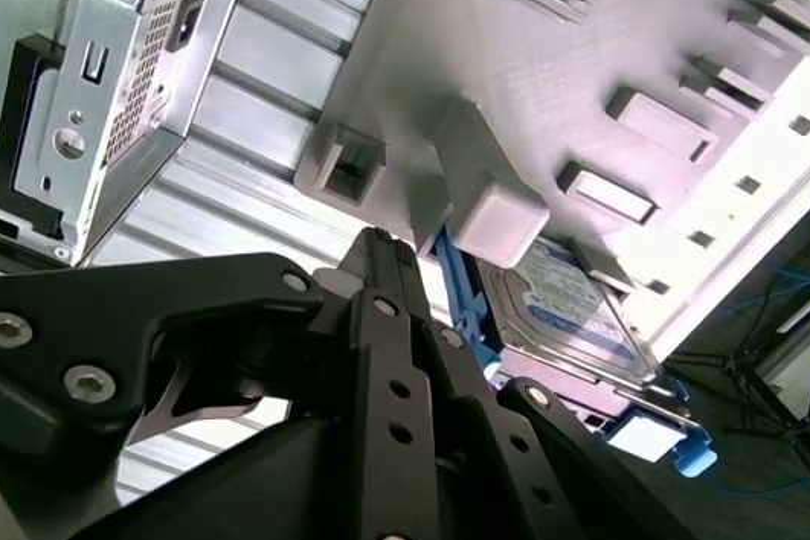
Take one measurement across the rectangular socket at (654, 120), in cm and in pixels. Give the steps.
Real span ≈ 6.2 cm
Endpoints: (614, 97), (708, 151)
Span in the image = √((708 - 614)² + (151 - 97)²) = 108 px
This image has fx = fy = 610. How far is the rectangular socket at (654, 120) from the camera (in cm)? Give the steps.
Depth = focal length · real span / span in the image = 610 · 6.2 / 108 = 35.0 cm
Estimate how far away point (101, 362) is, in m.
0.076
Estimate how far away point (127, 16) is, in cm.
16.3
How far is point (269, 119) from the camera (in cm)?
34.8
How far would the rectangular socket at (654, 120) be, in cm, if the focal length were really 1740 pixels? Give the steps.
Depth = focal length · real span / span in the image = 1740 · 6.2 / 108 = 99.9 cm
